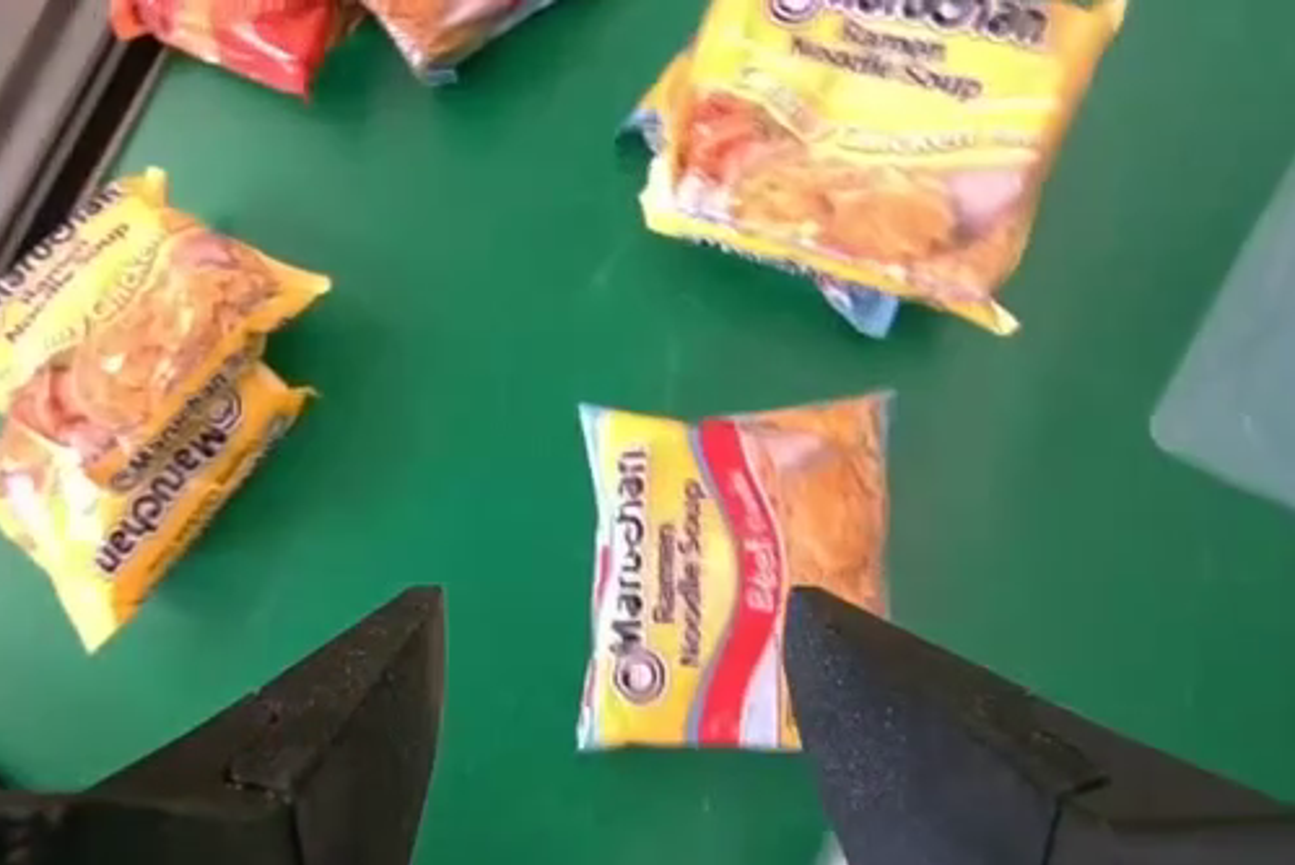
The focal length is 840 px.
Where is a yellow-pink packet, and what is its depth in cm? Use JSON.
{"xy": [738, 572], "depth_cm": 31.4}
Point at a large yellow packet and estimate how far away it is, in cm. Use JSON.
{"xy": [883, 141], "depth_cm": 30.7}
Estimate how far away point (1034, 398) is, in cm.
33.4
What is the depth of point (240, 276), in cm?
36.6
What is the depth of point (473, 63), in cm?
40.6
